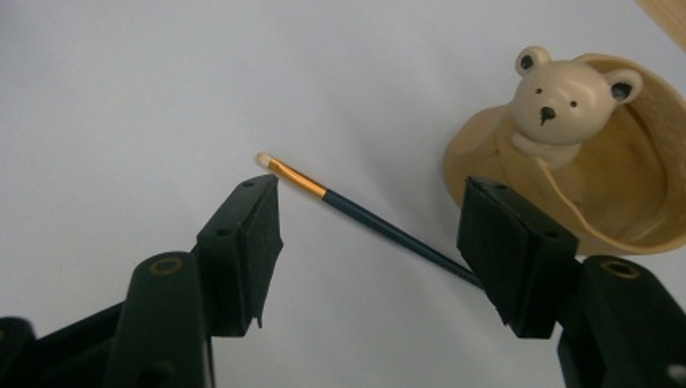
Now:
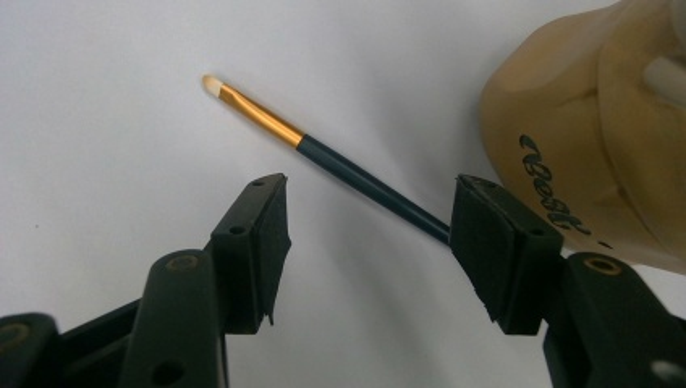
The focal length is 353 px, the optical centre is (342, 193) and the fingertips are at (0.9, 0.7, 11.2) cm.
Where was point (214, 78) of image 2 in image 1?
[265, 154]
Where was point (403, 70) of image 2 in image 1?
[390, 144]
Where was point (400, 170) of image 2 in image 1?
[395, 212]
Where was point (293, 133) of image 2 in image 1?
[320, 188]
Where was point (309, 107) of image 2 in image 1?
[330, 171]
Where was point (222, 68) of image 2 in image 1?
[270, 148]
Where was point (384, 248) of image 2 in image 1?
[389, 269]
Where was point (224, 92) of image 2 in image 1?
[272, 164]
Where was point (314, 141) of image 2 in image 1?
[335, 193]
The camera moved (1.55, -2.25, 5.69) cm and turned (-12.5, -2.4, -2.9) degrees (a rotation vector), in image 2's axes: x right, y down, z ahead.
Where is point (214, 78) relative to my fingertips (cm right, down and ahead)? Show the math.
Match in image 1: (265, 154)
Lens distortion: small
Corrected for the turn = (265, 154) rotated by (12.5, 2.4, 2.9) degrees = (281, 70)
Shift in x = 281 − 214 = 67 px
Pixels from centre = 281 − 342 = -61 px
Depth = (focal length × move right − pixels from centre × move ahead) ÷ shift = (353 × 1.55 − (-61) × 5.69) ÷ 67 = (547.15 − (-347.09)) ÷ 67 = 894.24 ÷ 67 = 13.3 cm
Right of the camera = (x − centre x) × depth ÷ focal length = (214 − 342) × 13.3 ÷ 353 = -4.8 cm
Down from the camera = (y − centre y) × depth ÷ focal length = (78 − 193) × 13.3 ÷ 353 = -4.3 cm
From the fingertips = (right, down, depth) − fingertips = (-4.8, -4.3, 13.3) − (0.9, 0.7, 11.2) = (-5.7, -5.0, 2.1) cm
Would the fingertips close on that exact spot? no
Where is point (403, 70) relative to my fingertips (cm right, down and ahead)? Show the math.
Match in image 1: (390, 144)
Lens distortion: small
Corrected for the turn = (390, 144) rotated by (12.5, 2.4, 2.9) degrees = (413, 64)
Shift in x = 413 − 403 = 10 px
Pixels from centre = 413 − 342 = 71 px
Depth = (focal length × move right − pixels from centre × move ahead) ÷ shift = (353 × 1.55 − 71 × 5.69) ÷ 10 = (547.15 − 403.99) ÷ 10 = 143.16 ÷ 10 = 14.3 cm
Right of the camera = (x − centre x) × depth ÷ focal length = (403 − 342) × 14.3 ÷ 353 = 2.5 cm
Down from the camera = (y − centre y) × depth ÷ focal length = (70 − 193) × 14.3 ÷ 353 = -5.0 cm
From the fingertips = (right, down, depth) − fingertips = (2.5, -5.0, 14.3) − (0.9, 0.7, 11.2) = (1.6, -5.7, 3.1) cm
Would the fingertips close on that exact spot? no
